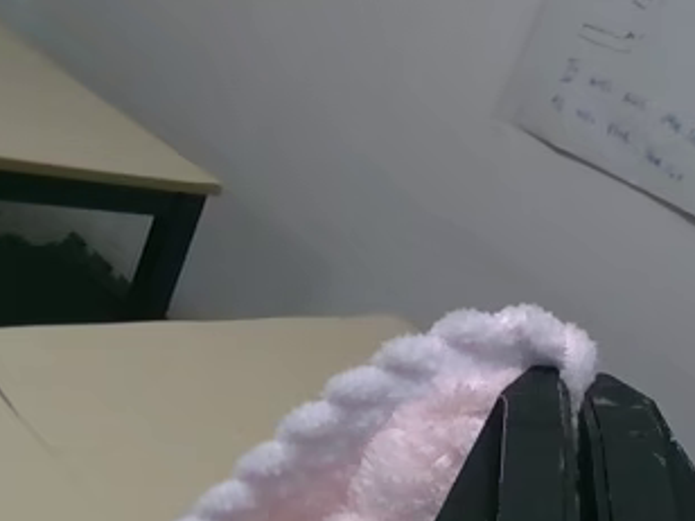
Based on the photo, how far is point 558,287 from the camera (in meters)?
1.348

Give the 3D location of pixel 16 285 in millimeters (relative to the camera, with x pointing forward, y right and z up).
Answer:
(1952, -680, -55)

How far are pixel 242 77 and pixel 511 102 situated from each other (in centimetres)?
62.4

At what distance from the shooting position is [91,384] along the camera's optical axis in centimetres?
77.8

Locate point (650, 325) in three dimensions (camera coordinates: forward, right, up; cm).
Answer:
(124.4, 44.1, -9.4)

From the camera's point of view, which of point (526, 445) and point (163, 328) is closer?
point (526, 445)

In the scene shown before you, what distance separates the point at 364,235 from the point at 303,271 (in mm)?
168

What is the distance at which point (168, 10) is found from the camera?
6.371ft

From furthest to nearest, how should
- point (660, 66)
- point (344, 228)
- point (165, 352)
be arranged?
1. point (344, 228)
2. point (660, 66)
3. point (165, 352)

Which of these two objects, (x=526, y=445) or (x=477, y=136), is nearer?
(x=526, y=445)

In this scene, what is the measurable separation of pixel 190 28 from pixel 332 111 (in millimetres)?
430

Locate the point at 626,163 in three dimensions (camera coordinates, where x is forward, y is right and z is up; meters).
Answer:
(1.267, 0.407, 0.143)

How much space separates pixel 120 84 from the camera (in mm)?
2058

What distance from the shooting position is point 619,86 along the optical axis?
50.18 inches

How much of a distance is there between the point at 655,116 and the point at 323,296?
0.711 meters

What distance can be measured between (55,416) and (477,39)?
38.27 inches

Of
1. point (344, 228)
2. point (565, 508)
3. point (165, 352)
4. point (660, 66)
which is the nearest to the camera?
point (565, 508)

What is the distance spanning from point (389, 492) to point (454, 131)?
4.518 ft

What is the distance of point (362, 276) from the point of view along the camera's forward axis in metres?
1.618

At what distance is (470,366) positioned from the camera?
0.138 metres

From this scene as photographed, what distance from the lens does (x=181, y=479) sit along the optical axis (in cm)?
69.0

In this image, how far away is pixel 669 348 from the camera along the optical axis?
1.225 meters

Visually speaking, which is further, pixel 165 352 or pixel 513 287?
pixel 513 287
